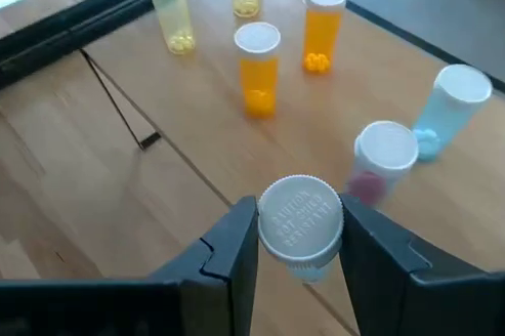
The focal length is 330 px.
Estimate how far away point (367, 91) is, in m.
0.244
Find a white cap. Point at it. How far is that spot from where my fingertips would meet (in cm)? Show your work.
Where the fingertips would meet: pixel (299, 208), depth ≈ 10.9 cm
White cap: pixel (300, 207), depth ≈ 9.7 cm
Forward = object depth - fingertip depth = 9.7 - 10.9 = -1.2 cm
Right of the fingertips ≈ -0.1 cm
Down from the fingertips ≈ -0.2 cm
Distance = √(forward² + right² + down²) = √((-1.2)² + (-0.1)² + (-0.2)²) = 1.2 cm
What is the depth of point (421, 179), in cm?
20.5
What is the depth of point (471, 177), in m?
0.206
